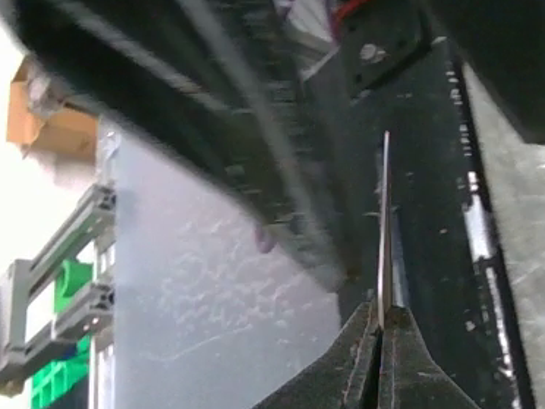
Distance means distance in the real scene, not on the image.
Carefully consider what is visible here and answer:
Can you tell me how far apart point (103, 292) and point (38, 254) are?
0.235m

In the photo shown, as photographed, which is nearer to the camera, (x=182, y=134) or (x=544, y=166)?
(x=182, y=134)

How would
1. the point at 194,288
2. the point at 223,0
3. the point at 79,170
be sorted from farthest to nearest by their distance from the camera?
the point at 79,170 > the point at 194,288 > the point at 223,0

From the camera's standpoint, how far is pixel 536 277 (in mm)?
274

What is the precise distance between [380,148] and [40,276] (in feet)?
2.200

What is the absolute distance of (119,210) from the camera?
2.544 feet

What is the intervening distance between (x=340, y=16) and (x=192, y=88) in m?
0.345

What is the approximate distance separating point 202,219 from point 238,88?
1.544 ft

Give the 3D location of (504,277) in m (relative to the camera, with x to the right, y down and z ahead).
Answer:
(0.111, 0.035, 0.290)

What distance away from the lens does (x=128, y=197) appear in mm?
758

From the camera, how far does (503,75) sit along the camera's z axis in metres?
0.159

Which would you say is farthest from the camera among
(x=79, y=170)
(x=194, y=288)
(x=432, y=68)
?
(x=79, y=170)

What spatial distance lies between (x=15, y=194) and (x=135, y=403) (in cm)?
219.0

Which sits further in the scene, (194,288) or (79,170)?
(79,170)

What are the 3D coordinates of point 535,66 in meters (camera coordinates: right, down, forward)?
(0.065, -0.035, 0.150)

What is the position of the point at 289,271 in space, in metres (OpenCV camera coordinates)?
(0.013, 0.047, 0.447)

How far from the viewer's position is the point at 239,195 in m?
0.135

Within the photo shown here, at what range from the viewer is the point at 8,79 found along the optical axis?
9.364ft

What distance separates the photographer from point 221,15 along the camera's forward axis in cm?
10.0

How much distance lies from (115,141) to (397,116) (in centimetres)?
52.3

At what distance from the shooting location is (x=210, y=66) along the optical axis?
120mm

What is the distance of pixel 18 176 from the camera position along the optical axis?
105.95 inches

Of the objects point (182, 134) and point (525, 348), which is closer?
point (182, 134)
